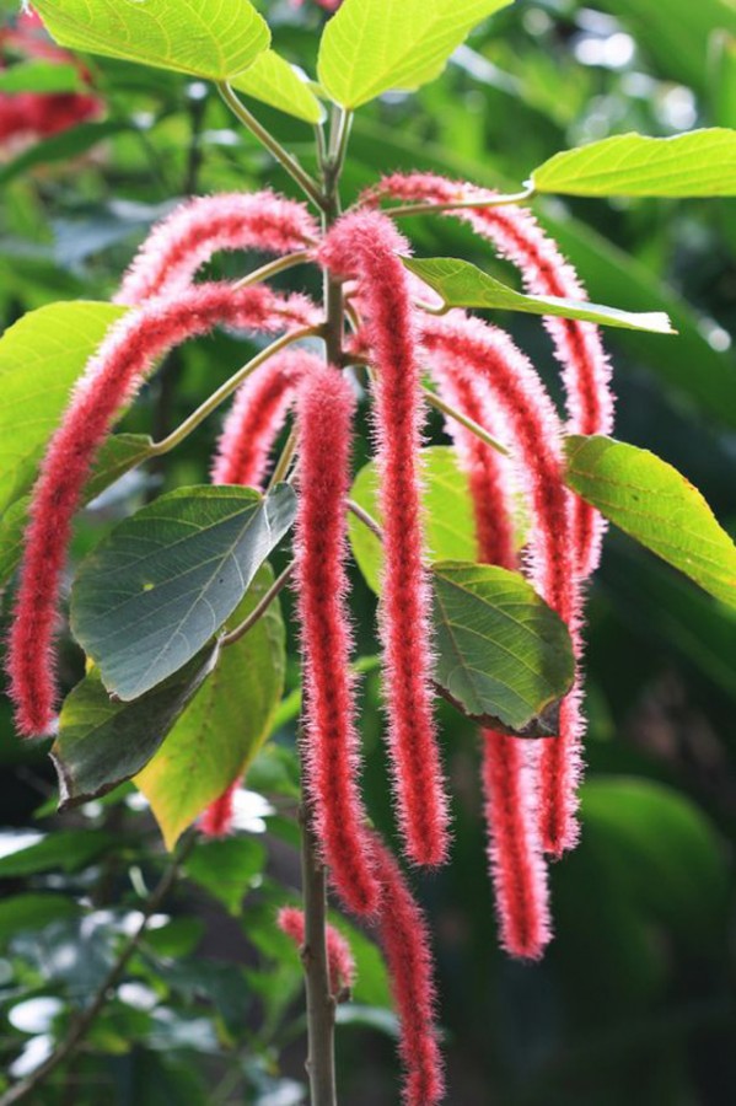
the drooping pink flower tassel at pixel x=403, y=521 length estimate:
27 cm
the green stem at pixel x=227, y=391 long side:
10 cm
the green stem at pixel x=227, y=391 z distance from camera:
103 cm
